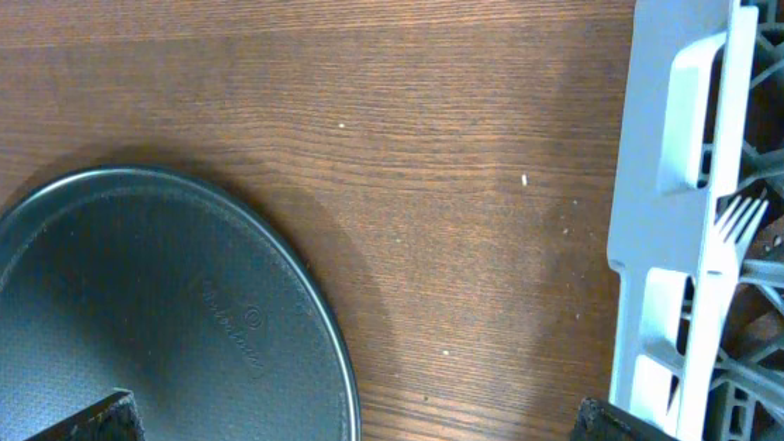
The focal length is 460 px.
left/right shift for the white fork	right 19.4 cm
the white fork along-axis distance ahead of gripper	14.3 cm
